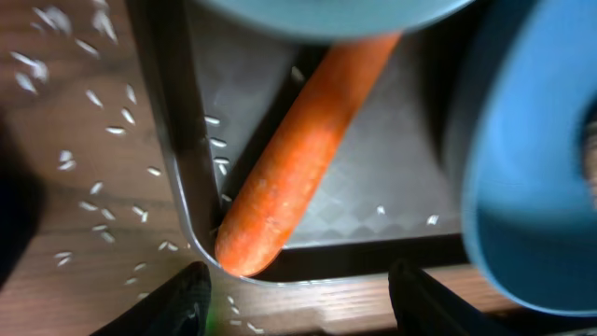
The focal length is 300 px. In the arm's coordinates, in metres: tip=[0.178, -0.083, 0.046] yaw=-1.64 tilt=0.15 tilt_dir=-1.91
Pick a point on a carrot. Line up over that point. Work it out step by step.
Carrot: at (268, 209)
Spot straight below the gripper: (287, 214)
Error right in the image: about -0.007 m
Error up in the image: about 0.004 m
Image right, in the arm's axes = (cos(yaw), sin(yaw)) = (cos(-1.64), sin(-1.64)) = (-0.069, -0.998)
Image up, in the arm's axes = (-sin(yaw), cos(yaw)) = (0.998, -0.069)
Move = error right * image right + error up * image up = -0.007 * (-0.069, -0.998) + 0.004 * (0.998, -0.069) = (0.004, 0.007) m
New position = tip + move = (0.178, -0.083) + (0.004, 0.007) = (0.182, -0.076) m
Distance to move = sqrt(0.004^2 + 0.007^2) = 0.008 m
Lined up already (within 0.02 m)? 0.008 < 0.02, so yes
